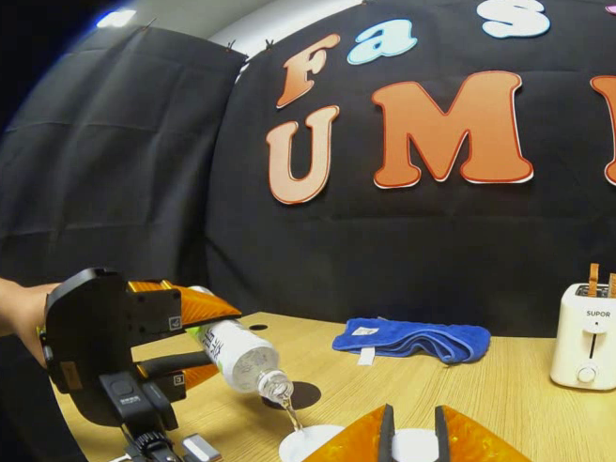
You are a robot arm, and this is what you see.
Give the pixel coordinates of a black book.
Not in frame.
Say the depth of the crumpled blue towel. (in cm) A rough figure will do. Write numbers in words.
Fifty-three centimetres.
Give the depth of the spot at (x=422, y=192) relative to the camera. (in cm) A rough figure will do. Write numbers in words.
Sixty-three centimetres.
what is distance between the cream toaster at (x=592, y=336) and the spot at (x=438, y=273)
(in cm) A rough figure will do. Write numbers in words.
Thirty-nine centimetres.
